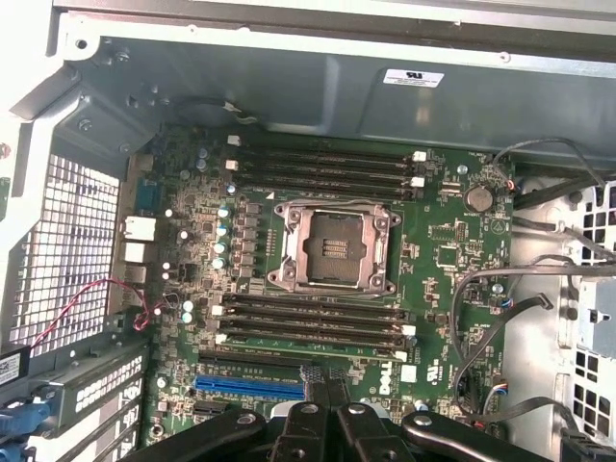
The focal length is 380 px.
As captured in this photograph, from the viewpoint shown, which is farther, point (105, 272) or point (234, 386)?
point (234, 386)

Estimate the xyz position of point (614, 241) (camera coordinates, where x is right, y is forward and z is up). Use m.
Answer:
(0.236, 0.287, -0.004)

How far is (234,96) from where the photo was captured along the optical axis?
10.10 inches

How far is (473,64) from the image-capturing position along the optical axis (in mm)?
169

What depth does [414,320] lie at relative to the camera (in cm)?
30.3

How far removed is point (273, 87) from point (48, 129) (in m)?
0.124

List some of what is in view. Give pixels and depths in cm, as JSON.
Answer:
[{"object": "empty processor socket", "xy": [334, 246], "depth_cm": 30.7}, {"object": "motherboard", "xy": [443, 232], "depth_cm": 30.9}]

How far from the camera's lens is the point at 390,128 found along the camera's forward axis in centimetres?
28.4

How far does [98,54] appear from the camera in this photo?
0.173 metres

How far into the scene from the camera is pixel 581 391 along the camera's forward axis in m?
0.295

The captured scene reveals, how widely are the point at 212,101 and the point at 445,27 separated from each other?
160 millimetres

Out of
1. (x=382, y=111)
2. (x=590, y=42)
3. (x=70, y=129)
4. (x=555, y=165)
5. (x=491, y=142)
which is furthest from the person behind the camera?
(x=555, y=165)

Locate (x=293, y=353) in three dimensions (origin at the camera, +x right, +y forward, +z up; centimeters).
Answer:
(-1.1, 30.6, -9.5)

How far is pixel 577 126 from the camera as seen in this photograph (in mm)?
245

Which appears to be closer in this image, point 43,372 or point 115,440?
point 43,372

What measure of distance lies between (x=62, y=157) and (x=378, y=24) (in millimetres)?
182

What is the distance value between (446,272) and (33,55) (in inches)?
11.62

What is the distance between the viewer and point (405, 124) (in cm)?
27.5
